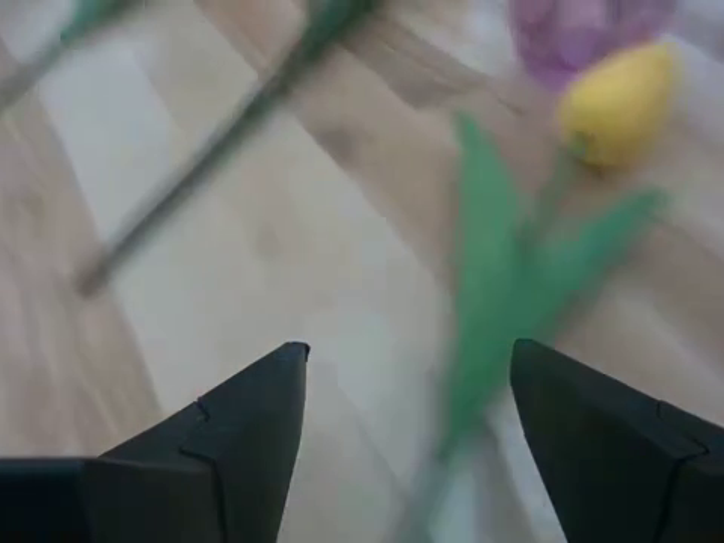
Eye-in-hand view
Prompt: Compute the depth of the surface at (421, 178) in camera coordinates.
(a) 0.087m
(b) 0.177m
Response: (b)

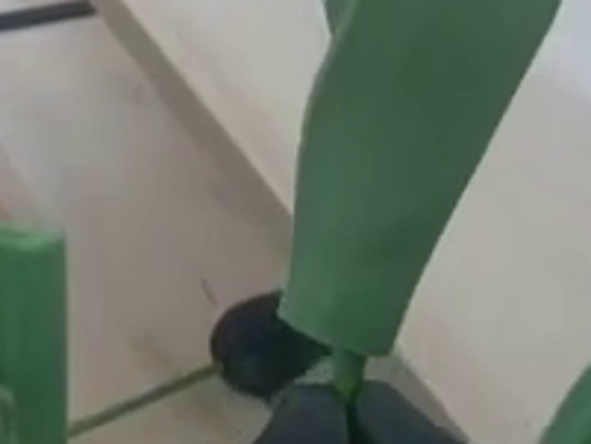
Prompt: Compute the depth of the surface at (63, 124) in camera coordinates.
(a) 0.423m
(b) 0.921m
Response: (a)

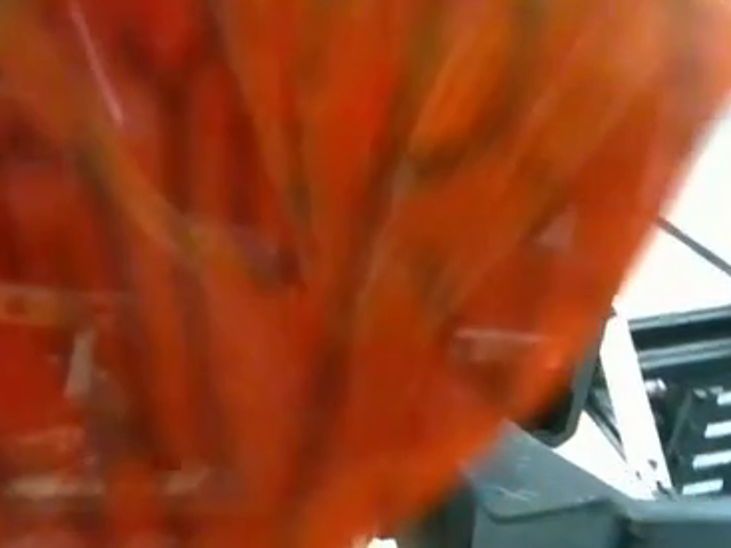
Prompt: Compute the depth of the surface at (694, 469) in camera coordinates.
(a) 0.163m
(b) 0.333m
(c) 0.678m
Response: (c)

